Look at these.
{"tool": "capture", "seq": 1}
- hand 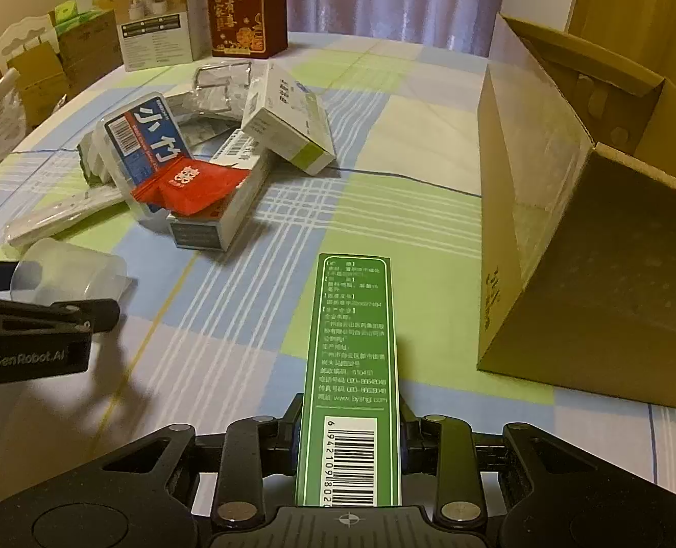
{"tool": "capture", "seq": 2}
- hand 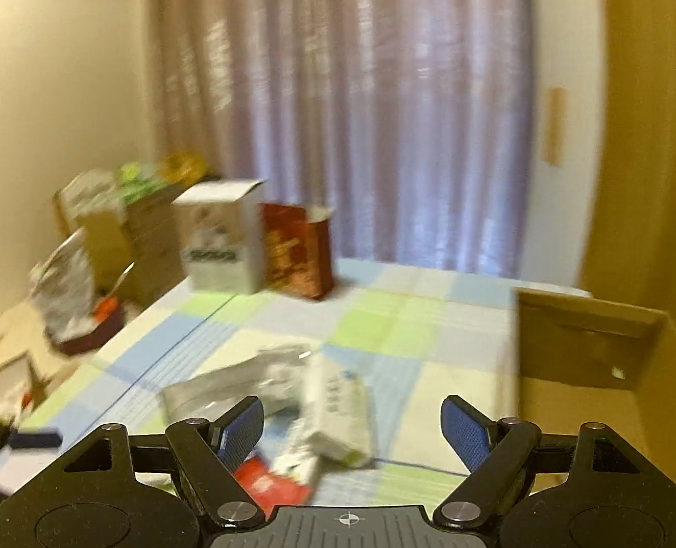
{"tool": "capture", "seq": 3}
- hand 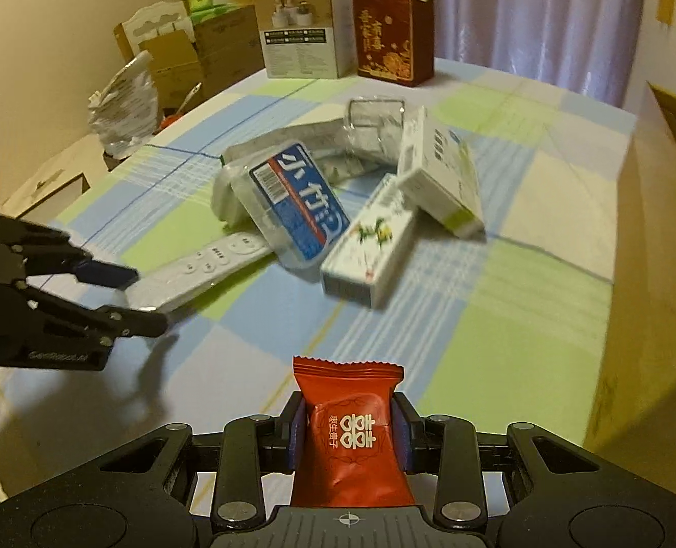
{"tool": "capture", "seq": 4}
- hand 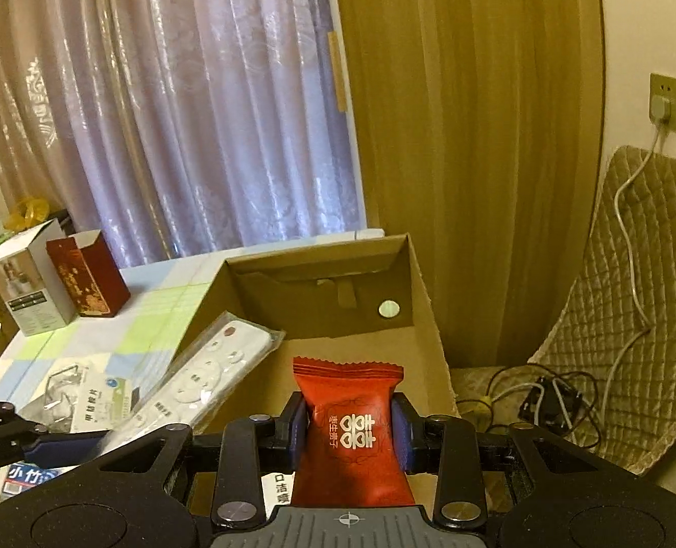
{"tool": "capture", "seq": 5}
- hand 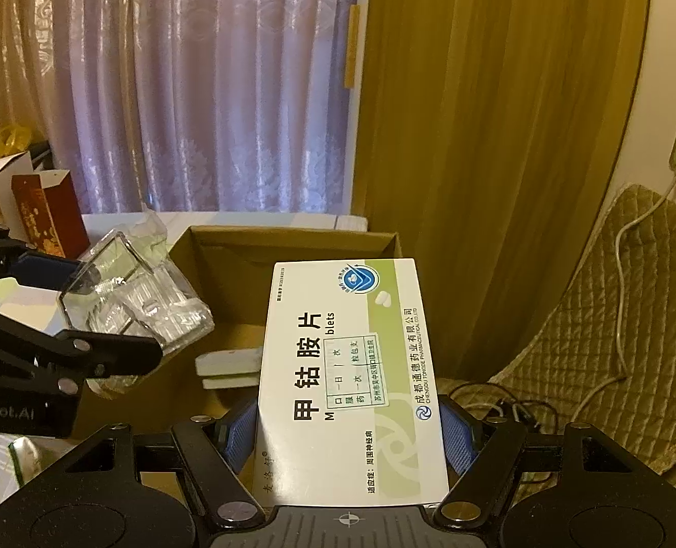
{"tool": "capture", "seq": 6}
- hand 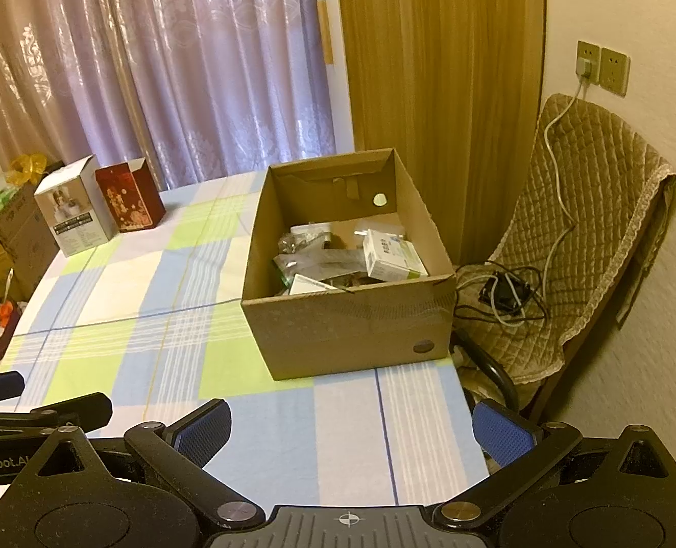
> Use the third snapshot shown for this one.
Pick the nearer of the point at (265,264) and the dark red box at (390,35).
point at (265,264)
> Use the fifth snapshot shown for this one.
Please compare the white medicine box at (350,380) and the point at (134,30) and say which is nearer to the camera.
white medicine box at (350,380)
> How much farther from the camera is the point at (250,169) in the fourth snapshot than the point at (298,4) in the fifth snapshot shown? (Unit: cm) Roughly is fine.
40
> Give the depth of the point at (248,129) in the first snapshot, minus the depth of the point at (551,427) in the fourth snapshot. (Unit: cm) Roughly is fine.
-35
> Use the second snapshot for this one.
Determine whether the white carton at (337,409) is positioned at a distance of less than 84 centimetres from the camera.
Yep.
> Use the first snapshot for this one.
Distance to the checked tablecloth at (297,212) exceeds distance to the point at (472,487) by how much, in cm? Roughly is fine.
20
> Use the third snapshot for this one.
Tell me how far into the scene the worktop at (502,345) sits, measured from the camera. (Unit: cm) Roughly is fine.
22
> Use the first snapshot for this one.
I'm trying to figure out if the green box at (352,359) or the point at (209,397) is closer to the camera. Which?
green box at (352,359)
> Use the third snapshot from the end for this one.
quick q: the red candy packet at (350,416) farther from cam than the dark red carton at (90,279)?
Nope.
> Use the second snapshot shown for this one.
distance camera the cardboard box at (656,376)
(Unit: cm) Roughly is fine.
33
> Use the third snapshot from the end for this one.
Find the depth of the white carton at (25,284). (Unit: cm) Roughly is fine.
53
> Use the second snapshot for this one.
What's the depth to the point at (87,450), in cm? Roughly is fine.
7
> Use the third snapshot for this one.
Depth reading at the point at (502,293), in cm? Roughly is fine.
25
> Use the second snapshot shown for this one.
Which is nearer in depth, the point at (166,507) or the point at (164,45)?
point at (166,507)
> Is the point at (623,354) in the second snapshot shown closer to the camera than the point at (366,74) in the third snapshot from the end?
Yep.
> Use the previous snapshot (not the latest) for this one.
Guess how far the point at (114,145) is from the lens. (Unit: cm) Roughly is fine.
133
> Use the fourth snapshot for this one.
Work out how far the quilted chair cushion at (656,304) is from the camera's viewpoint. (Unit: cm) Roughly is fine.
43
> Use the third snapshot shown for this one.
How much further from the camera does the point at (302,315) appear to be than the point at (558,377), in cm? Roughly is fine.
5
